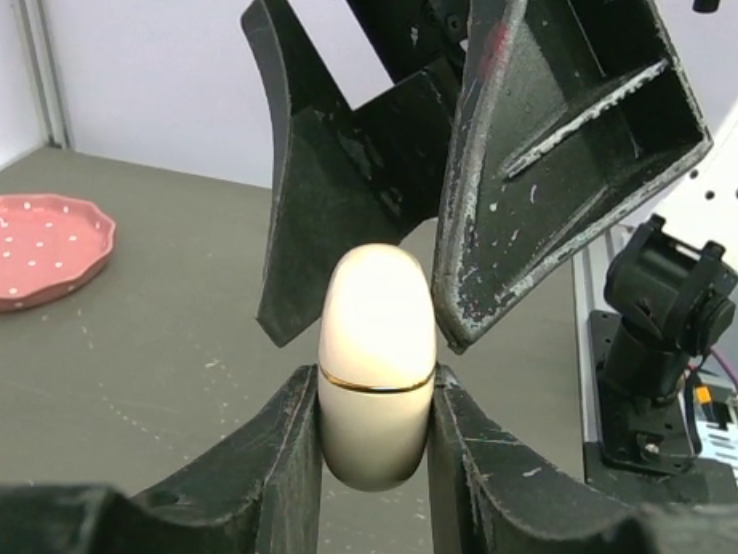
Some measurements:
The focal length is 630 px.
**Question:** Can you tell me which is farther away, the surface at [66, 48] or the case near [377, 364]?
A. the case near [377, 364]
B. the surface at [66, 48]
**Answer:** B

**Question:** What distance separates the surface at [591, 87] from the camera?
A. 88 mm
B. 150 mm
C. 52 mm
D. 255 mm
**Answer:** B

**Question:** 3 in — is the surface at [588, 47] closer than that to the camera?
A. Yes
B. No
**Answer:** B

